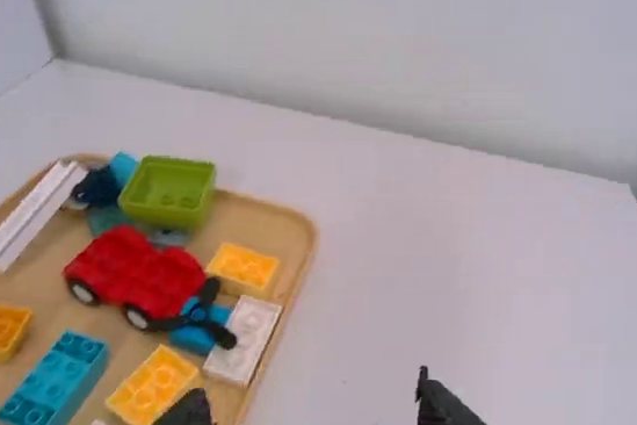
Q: Give me the width of the small yellow block at (241, 267), please. A rough figure will do.
A: 5 cm
Q: I want to know how far the teal block at (53, 384) is from the camera. A rough figure will do.
A: 27 cm
